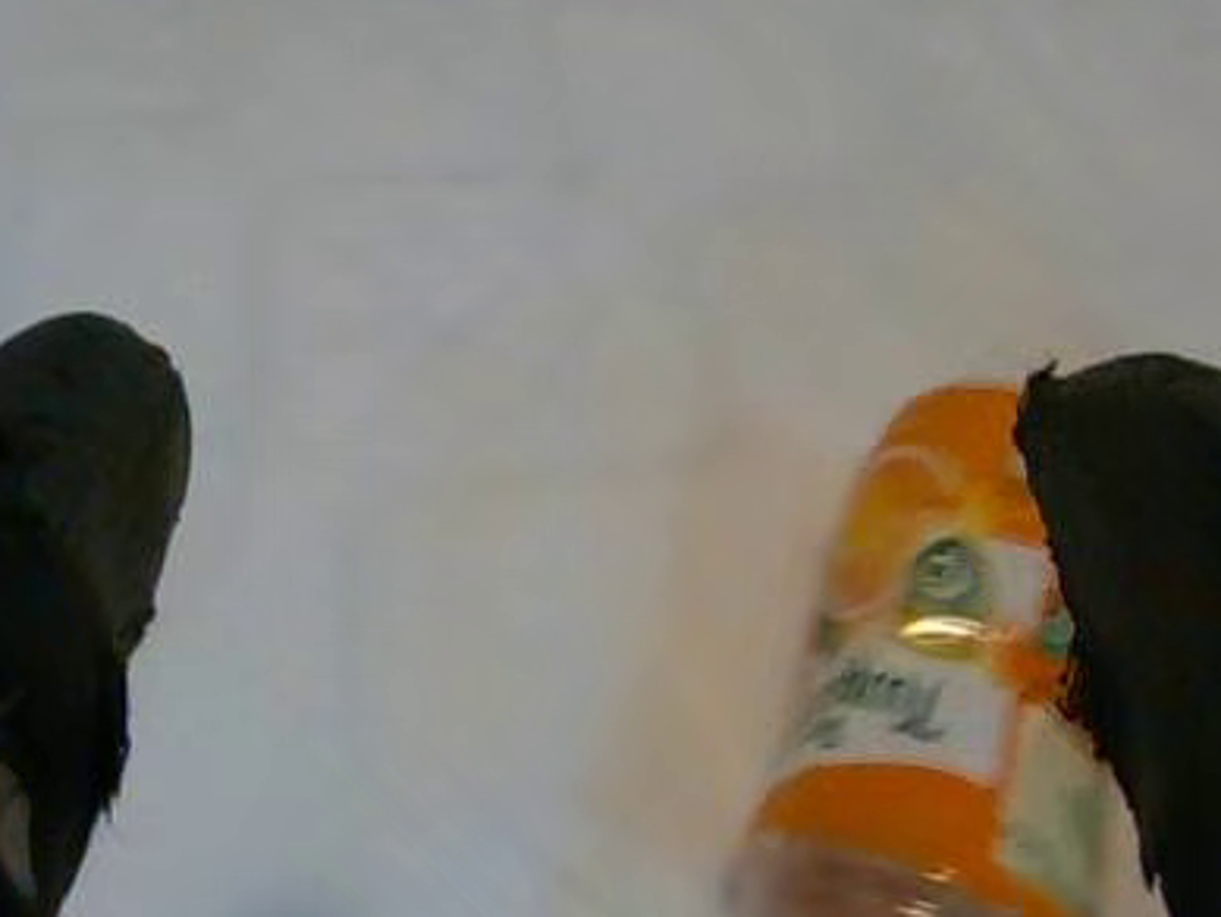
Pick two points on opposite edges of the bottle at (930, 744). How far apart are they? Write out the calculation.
Real size ~ 4.9 cm
Edge pixels: (802, 704), (1104, 800)
Size in the image = sqrt((1104 - 802)**2 + (800 - 704)**2) = 317 px
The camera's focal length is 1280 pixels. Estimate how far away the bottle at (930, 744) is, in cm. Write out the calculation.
Distance from the camera = focal length * real size / size in the image = 1280 * 4.9 / 317 = 19.8 cm
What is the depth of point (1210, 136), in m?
0.39
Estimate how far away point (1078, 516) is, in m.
0.10
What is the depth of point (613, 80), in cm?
40.1
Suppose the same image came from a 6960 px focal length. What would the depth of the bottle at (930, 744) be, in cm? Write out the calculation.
Distance from the camera = focal length * real size / size in the image = 6960 * 4.9 / 317 = 107.6 cm
